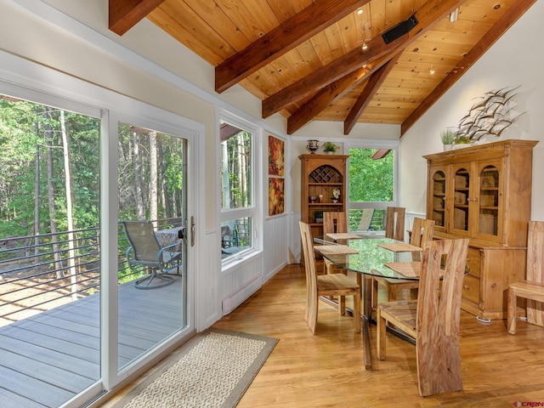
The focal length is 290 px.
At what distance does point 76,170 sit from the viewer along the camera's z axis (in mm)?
1708

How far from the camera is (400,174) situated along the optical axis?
537 cm

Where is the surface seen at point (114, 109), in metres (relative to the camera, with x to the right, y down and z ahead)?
(-1.00, -0.60, 1.82)

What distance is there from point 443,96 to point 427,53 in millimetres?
853

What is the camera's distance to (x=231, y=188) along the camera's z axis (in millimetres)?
3498

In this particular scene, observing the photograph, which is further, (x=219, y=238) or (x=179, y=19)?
(x=219, y=238)

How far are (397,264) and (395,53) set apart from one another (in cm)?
250

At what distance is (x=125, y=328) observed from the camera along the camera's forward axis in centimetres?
210

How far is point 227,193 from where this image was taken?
11.1ft

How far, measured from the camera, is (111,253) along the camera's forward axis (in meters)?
1.84

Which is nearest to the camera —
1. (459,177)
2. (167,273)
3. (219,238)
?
(167,273)

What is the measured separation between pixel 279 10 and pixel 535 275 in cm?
351

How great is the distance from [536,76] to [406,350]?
3170 millimetres

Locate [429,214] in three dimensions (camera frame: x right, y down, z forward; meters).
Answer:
(2.28, 0.15, 4.15)

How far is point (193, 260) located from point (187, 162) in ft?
2.90

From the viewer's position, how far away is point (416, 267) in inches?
86.4

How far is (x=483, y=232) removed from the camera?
10.6ft

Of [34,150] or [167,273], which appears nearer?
[34,150]

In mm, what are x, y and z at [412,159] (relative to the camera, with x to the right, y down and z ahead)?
(2476, -785, 5039)

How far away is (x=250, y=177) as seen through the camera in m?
4.03

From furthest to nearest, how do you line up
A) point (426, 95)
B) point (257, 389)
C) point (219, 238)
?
point (426, 95), point (219, 238), point (257, 389)

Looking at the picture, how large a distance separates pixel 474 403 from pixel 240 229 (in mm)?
2752

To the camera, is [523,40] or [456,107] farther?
[456,107]
